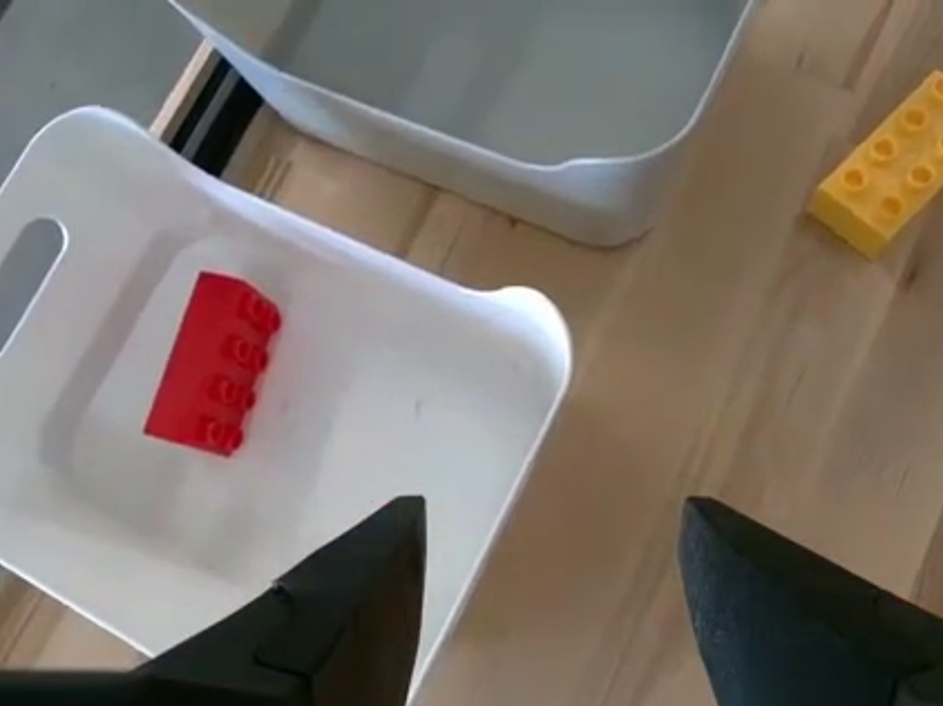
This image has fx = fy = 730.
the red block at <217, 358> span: 6.3 cm.
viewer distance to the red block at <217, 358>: 26.3 cm.
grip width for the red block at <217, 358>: 3.3 cm.
